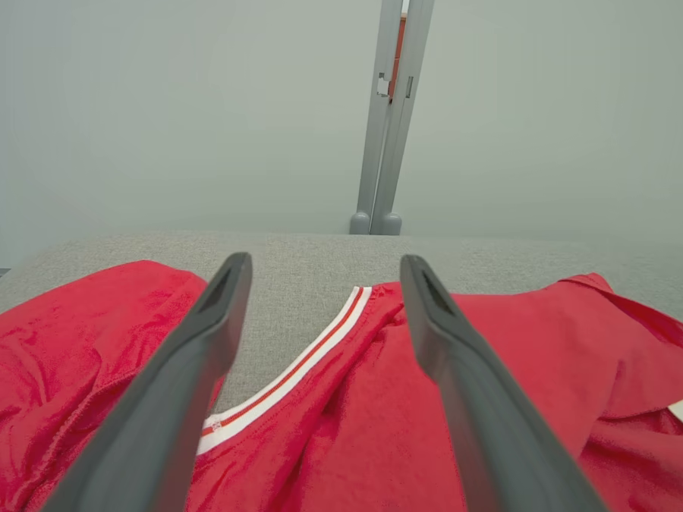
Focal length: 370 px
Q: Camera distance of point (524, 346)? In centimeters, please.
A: 26.0 cm
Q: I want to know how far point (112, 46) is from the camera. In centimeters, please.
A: 54.1 cm
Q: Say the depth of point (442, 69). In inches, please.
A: 24.2 in
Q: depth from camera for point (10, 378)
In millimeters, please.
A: 227 mm
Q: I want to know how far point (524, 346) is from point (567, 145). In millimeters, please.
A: 605 mm
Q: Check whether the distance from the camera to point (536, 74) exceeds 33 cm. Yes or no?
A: Yes
